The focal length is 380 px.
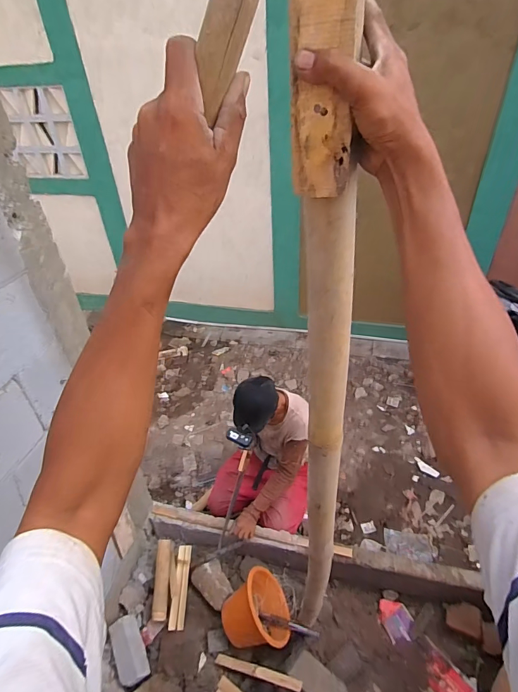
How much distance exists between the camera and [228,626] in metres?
1.394

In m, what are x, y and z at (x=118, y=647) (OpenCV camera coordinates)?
(-0.504, 1.081, 1.379)

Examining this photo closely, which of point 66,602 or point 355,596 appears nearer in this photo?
point 66,602

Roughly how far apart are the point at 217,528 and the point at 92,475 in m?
1.444

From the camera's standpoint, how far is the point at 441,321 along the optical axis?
0.318 metres

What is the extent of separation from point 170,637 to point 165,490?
77.7cm

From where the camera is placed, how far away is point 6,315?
88.1 cm

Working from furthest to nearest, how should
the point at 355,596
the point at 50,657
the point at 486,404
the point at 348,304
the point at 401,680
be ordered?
the point at 355,596 → the point at 401,680 → the point at 348,304 → the point at 486,404 → the point at 50,657

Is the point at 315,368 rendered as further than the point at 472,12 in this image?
No

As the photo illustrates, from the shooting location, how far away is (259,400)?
4.870 feet

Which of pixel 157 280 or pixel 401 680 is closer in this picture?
pixel 157 280

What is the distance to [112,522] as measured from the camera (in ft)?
1.132

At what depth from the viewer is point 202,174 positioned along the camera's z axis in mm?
286

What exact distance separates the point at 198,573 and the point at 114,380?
1.537m

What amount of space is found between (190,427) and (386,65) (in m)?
2.384

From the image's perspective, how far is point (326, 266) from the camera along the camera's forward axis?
0.463 metres

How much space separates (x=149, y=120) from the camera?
0.277m

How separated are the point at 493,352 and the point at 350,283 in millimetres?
229

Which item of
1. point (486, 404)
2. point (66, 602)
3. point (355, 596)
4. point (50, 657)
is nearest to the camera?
point (50, 657)

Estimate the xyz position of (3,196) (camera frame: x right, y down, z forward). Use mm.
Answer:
(-561, -328, 847)

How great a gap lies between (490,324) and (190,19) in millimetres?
2650

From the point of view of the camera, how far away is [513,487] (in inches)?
10.10

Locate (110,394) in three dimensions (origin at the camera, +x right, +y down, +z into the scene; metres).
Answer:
(-0.121, 0.039, 0.313)
